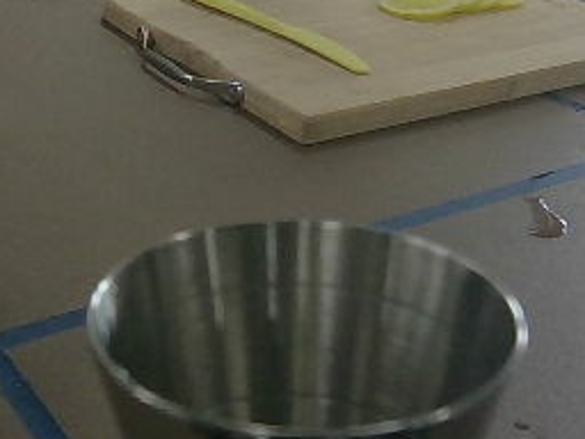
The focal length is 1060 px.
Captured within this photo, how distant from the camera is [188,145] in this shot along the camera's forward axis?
0.553 metres

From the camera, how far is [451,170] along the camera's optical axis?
55.8cm

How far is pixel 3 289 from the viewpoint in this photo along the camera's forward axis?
420mm

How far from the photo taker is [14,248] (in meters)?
0.448

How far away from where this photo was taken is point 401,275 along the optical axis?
0.206 m

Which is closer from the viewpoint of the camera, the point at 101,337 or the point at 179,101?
the point at 101,337

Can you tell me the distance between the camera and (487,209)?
20.57 inches

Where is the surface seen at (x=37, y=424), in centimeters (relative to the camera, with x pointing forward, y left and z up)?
(35.4, 8.4, -6.7)

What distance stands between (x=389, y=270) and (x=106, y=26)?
21.40 inches

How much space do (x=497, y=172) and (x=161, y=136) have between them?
0.176 m

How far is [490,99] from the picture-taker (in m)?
0.636

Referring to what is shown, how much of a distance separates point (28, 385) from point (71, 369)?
0.056 feet

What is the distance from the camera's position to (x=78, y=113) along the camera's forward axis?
1.889 ft

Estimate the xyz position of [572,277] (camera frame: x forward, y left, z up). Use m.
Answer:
(0.473, -0.120, -0.024)

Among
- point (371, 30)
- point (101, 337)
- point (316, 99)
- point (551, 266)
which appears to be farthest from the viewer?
point (371, 30)

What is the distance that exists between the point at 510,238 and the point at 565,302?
0.053 m

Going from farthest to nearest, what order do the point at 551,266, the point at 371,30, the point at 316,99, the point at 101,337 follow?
the point at 371,30 → the point at 316,99 → the point at 551,266 → the point at 101,337

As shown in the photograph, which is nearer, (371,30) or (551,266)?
(551,266)

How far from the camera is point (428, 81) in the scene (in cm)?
62.1

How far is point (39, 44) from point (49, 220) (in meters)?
0.235

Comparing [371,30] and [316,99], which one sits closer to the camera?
[316,99]

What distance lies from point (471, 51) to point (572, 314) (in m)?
0.268

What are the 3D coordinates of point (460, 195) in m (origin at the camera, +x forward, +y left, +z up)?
(0.532, -0.082, 0.012)
